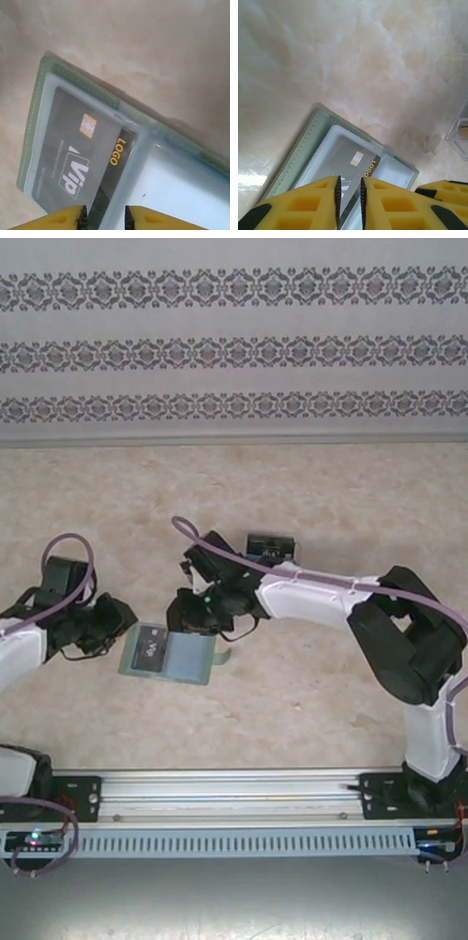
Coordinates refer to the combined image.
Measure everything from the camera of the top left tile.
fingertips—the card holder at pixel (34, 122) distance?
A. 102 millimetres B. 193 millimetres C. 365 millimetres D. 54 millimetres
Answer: A.
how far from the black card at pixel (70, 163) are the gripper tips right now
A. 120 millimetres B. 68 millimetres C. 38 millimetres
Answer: B.
